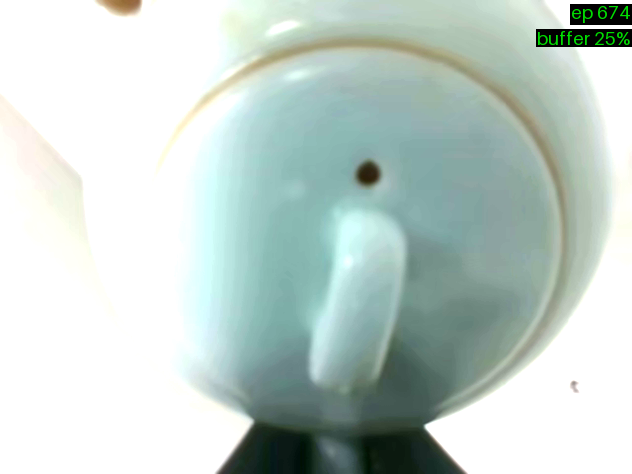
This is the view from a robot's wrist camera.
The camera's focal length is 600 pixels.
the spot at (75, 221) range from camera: 0.417 meters
